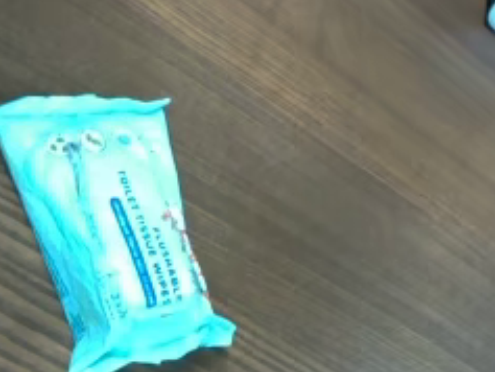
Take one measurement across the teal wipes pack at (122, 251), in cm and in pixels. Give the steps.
Physical size ≈ 11.9 cm
Edge pixels: (73, 97), (157, 362)
Size in the image = sqrt((157 - 73)^2 + (362 - 97)^2) = 278 px
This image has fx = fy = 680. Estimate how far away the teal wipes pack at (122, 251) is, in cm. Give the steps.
Distance from the camera = focal length * physical size / size in the image = 680 * 11.9 / 278 = 29.1 cm
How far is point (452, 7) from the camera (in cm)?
50.5
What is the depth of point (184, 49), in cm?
36.2
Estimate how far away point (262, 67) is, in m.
0.388
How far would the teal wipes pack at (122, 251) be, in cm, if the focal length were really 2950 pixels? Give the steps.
Distance from the camera = focal length * physical size / size in the image = 2950 * 11.9 / 278 = 126.3 cm
